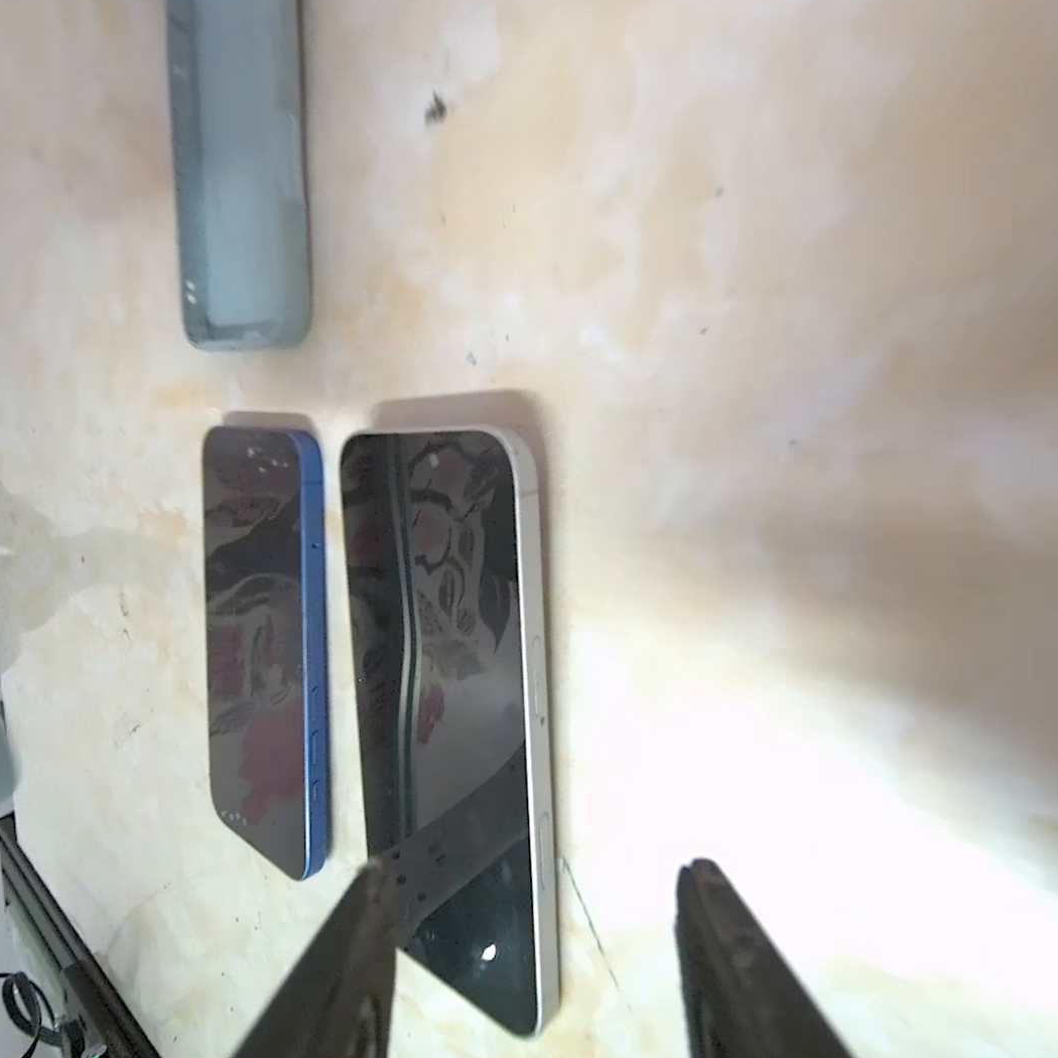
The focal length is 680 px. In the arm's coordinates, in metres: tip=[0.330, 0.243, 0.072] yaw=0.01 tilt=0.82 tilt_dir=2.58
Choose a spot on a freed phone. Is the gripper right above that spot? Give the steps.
Freed phone: at (261, 465)
Where the gripper would land: (717, 762)
Gap right in the picture ≈ -0.162 m
Gap up in the picture ≈ 0.057 m
Picture right, in the arm's axes = (cos(yaw), sin(yaw)) = (cos(0.01), sin(0.01)) = (1.000, 0.010)
Picture up, in the arm's axes = (-sin(yaw), cos(yaw)) = (-0.010, 1.000)
Move = gap right × picture right + gap up × picture up = -0.162 × (1.000, 0.010) + 0.057 × (-0.010, 1.000) = (-0.163, 0.055) m
New position = tip + move = (0.330, 0.243) + (-0.163, 0.055) = (0.167, 0.298) m
Length of the move = √((-0.163)² + 0.055²) = 0.172 m
Lined up (within 0.02 m)? 0.172 ≥ 0.02, so no
